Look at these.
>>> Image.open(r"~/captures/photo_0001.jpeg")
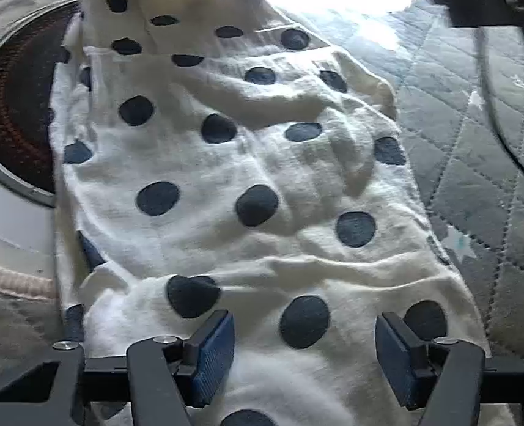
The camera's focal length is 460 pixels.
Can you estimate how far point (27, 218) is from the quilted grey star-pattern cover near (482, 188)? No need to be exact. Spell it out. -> Twenty-six centimetres
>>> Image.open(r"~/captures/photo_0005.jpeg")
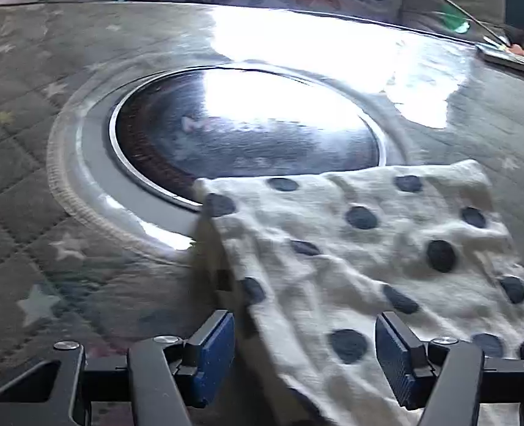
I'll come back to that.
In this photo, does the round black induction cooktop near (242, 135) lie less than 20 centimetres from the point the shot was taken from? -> No
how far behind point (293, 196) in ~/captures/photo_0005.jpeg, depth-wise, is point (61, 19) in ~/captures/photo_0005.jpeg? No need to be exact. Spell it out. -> Twenty-five centimetres
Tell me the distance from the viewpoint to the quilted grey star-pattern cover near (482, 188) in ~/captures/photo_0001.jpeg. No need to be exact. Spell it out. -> Twenty-seven centimetres
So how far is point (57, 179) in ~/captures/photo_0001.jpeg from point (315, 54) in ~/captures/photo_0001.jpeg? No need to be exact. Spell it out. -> Nineteen centimetres
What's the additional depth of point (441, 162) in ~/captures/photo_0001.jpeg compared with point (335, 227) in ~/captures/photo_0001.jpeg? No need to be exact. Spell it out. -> Seven centimetres
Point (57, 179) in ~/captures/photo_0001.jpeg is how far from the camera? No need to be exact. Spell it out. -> Twenty-one centimetres
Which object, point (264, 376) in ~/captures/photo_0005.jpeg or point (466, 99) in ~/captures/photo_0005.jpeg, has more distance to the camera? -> Point (466, 99) in ~/captures/photo_0005.jpeg
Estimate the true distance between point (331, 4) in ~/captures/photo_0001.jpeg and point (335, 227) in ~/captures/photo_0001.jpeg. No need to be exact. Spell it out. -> Twenty-six centimetres
